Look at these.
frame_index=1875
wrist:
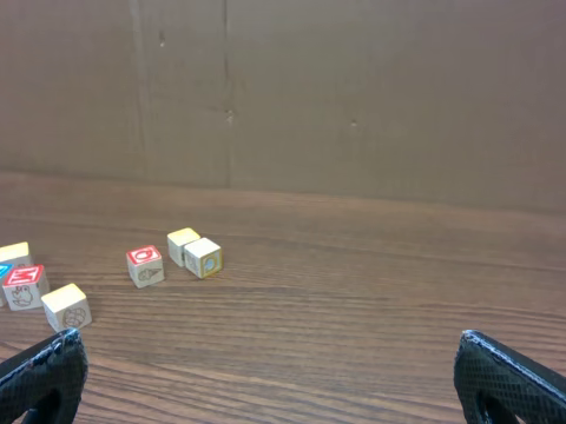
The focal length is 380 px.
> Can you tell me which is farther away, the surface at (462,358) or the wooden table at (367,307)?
the wooden table at (367,307)
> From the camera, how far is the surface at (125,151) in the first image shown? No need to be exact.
65 cm
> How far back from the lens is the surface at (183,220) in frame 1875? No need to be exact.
54 cm
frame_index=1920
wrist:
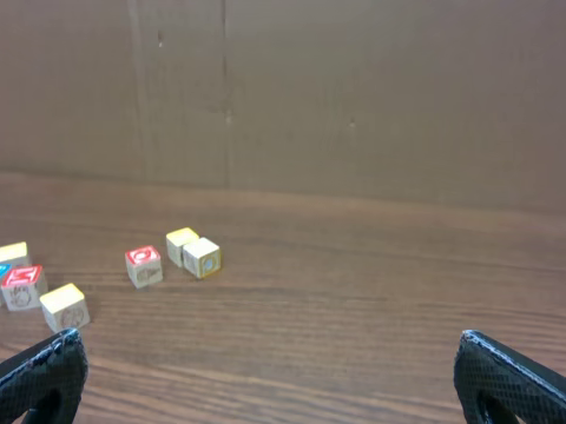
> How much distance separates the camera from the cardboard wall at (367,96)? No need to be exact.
56 cm
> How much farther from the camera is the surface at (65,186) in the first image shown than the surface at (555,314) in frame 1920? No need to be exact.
25 cm
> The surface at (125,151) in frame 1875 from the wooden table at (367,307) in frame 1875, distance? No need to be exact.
49 cm
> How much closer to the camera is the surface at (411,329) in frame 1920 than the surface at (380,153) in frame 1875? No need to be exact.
23 cm
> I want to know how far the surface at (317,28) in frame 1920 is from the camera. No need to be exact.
53 cm
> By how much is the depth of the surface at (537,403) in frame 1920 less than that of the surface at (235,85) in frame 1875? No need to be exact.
51 cm
